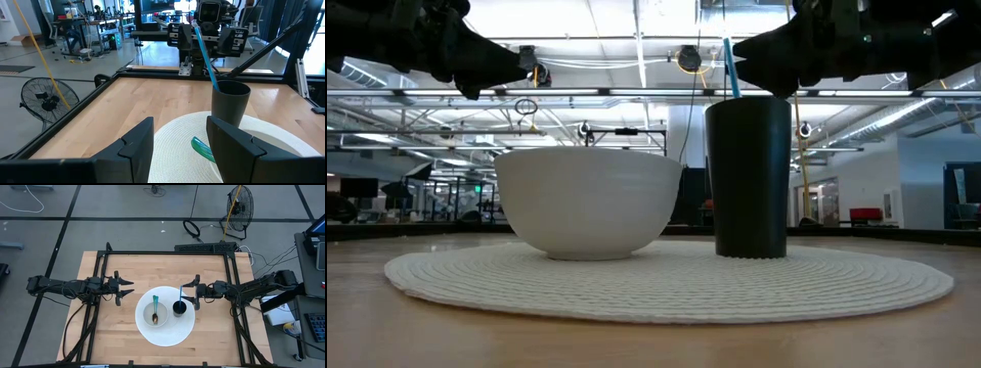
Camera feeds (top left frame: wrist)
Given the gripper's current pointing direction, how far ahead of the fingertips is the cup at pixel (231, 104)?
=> 20.0 centimetres.
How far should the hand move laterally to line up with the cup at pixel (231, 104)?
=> Right 12.2 centimetres.
